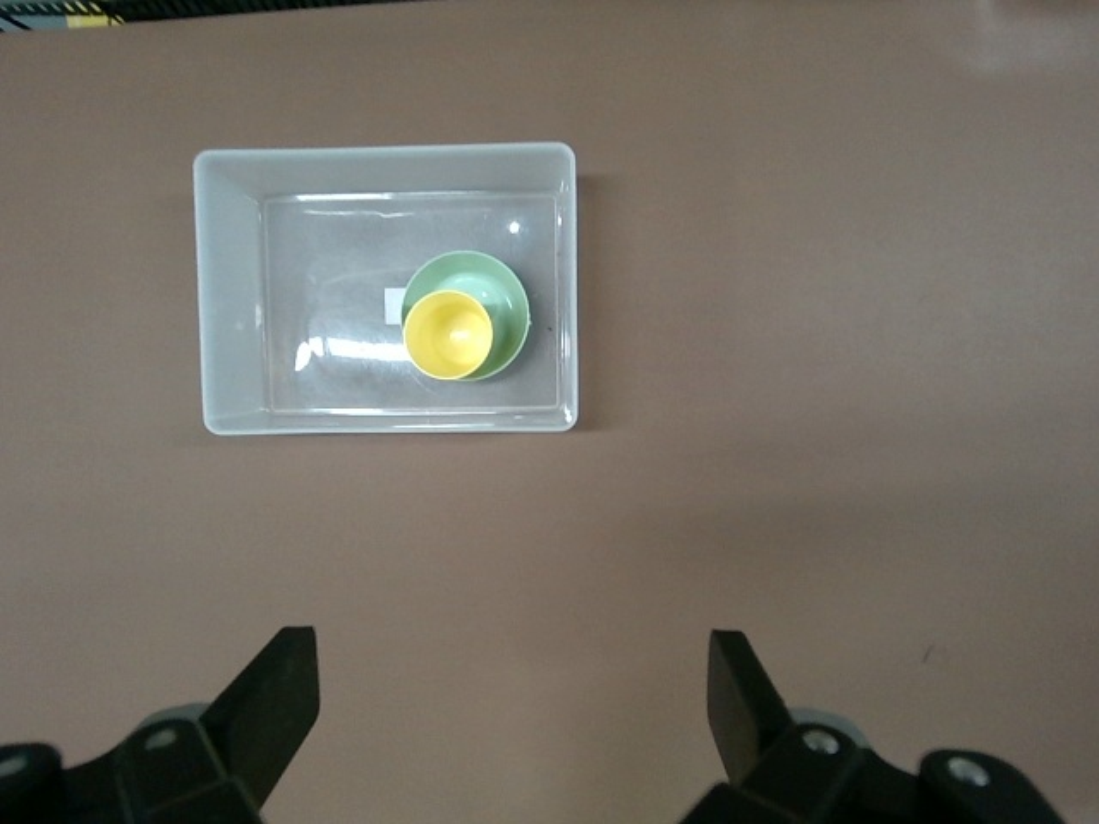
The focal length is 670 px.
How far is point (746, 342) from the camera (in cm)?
65.6
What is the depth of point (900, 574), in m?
0.67
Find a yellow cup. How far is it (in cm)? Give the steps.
Location: (449, 325)
Edges: (448, 290), (448, 378)
Apparent span = 378 − 290 = 88 px
True span ≈ 7.6 cm
Distance = focal length × true span ÷ apparent span = 670 × 7.6 ÷ 88 = 57.9 cm
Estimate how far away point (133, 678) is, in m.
0.68
